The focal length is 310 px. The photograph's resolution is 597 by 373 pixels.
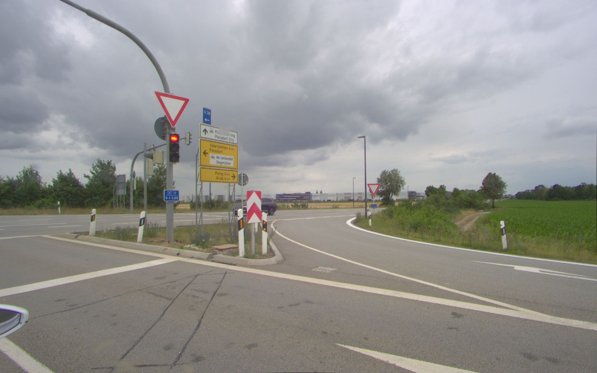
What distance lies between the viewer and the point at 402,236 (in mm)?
14950

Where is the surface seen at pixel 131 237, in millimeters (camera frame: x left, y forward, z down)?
(5694, 10376, 1496)

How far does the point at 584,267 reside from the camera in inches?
289

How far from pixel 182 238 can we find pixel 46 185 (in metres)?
40.0

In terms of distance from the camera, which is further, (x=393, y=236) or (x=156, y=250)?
(x=393, y=236)

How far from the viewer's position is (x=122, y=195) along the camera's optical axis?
38.4m

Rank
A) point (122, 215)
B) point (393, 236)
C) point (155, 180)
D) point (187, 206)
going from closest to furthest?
point (393, 236), point (122, 215), point (187, 206), point (155, 180)

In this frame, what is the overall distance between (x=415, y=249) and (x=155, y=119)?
9353 millimetres

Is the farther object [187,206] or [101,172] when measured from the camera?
[101,172]

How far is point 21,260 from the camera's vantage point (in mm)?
7179

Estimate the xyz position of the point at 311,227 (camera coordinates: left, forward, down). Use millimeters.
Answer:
(-755, 18818, 2064)

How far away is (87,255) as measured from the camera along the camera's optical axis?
780cm

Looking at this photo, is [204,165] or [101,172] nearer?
[204,165]

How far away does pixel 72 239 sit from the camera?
10.7 meters

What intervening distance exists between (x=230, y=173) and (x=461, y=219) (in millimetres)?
48989

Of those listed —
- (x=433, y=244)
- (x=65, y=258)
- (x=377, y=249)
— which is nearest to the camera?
(x=65, y=258)

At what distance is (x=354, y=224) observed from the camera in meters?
22.6

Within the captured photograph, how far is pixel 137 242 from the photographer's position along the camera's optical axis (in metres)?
9.63

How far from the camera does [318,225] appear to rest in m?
20.4

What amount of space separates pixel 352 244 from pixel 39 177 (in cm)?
4465

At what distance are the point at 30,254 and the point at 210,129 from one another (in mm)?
7115

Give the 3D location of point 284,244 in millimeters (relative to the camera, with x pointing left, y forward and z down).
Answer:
(451, 9953, 1629)

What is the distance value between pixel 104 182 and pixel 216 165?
35124 millimetres
